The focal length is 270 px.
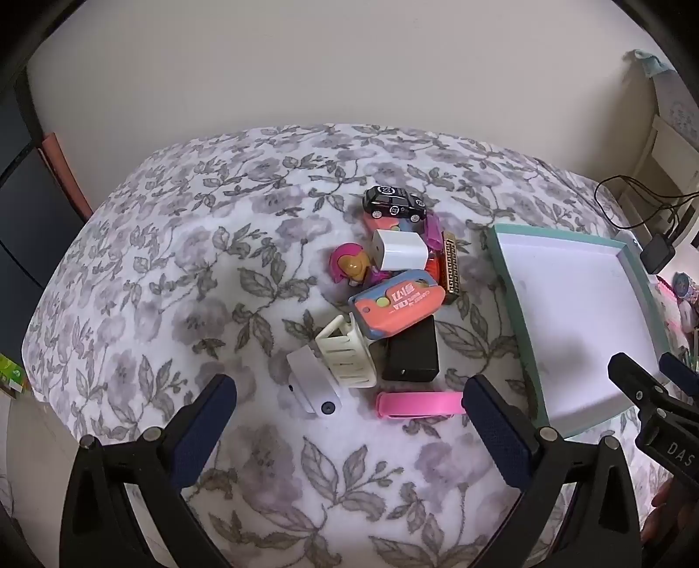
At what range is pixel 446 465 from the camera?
0.568ft

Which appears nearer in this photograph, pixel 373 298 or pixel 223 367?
pixel 373 298

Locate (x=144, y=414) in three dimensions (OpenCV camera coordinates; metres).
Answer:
(-0.210, 0.118, 0.198)

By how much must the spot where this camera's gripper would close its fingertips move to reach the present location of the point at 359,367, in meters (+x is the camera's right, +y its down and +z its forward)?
(0.009, 0.014, 0.061)

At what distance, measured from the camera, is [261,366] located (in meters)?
0.225

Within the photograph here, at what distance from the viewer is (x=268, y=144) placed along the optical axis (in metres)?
0.457

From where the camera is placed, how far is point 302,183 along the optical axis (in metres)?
0.350

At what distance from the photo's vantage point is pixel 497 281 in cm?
25.9

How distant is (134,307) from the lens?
10.53 inches

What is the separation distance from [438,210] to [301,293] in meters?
0.202

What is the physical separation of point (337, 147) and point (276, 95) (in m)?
0.234

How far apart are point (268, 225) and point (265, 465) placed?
27.0 centimetres

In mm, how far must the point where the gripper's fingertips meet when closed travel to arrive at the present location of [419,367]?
82

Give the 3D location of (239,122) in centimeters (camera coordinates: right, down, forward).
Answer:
(-26.9, -43.8, 51.6)

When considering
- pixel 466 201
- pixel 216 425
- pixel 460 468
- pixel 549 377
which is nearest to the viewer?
pixel 216 425

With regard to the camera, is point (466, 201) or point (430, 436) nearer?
point (430, 436)

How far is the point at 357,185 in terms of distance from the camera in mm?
350

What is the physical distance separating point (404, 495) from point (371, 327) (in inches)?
5.35

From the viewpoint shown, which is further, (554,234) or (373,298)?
(554,234)

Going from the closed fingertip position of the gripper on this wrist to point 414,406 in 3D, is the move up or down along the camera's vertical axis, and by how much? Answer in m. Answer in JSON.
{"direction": "down", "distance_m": 0.038}

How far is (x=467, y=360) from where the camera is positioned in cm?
21.9

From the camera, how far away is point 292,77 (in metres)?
0.414

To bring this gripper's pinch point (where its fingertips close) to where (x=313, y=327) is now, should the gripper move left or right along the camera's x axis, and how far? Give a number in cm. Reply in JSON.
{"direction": "left", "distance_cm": 3.2}

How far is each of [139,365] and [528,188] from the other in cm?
61.1

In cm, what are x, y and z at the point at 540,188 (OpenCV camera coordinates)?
(33.5, -19.5, 35.0)

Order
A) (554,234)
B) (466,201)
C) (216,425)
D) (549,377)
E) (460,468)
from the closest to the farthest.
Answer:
(216,425)
(460,468)
(549,377)
(554,234)
(466,201)

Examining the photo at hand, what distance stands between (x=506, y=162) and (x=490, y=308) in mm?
343
